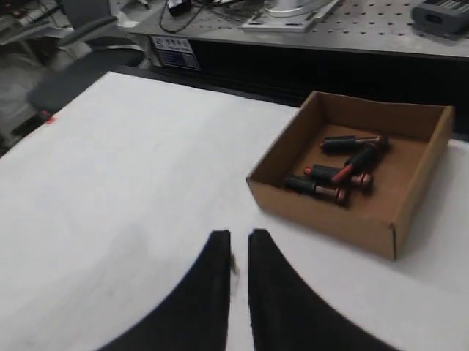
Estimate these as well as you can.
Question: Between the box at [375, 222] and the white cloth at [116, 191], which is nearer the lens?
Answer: The box

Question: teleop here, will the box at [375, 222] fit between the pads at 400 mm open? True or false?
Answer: True

